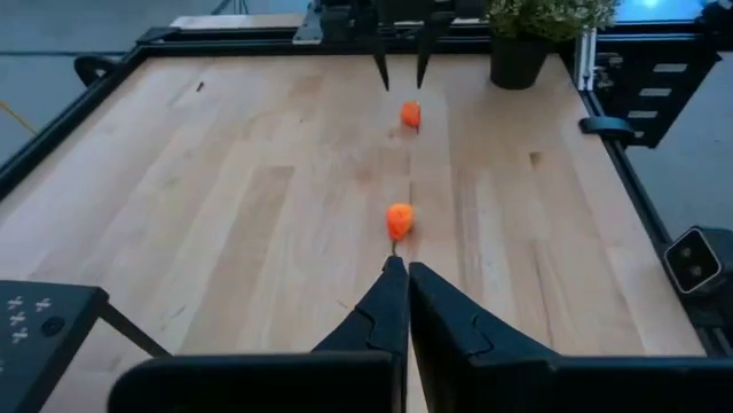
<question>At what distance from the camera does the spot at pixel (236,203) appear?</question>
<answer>41.7 cm</answer>
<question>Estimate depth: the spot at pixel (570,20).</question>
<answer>40.1 cm</answer>
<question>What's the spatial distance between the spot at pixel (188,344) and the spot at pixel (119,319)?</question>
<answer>10.3 cm</answer>
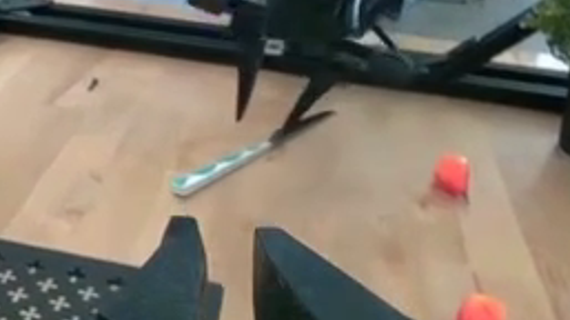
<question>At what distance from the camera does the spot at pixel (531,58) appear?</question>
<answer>87.4 cm</answer>
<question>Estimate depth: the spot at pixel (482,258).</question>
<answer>55.5 cm</answer>
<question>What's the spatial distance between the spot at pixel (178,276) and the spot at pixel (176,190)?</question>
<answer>48.3 cm</answer>
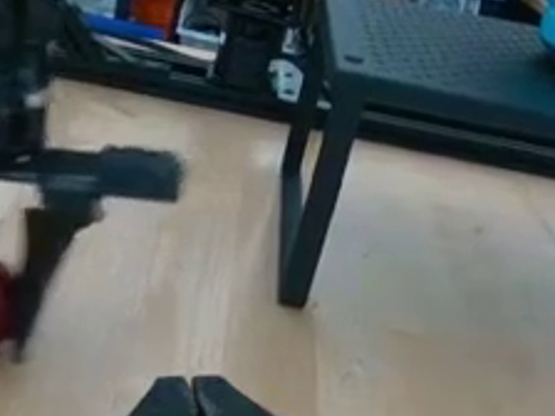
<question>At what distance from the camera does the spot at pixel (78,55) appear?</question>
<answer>72.3 cm</answer>
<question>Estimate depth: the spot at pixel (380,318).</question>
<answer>48.0 cm</answer>
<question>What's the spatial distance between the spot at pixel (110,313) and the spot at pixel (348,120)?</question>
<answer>15.6 cm</answer>
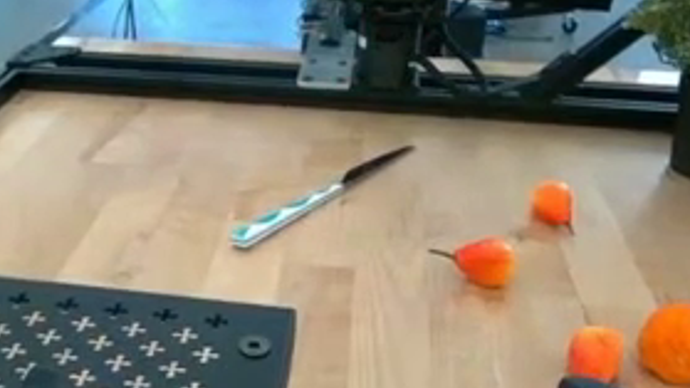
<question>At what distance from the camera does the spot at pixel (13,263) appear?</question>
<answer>50.4 cm</answer>
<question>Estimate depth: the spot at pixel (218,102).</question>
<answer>78.1 cm</answer>
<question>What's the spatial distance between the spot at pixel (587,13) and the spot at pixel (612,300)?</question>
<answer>75.0 cm</answer>
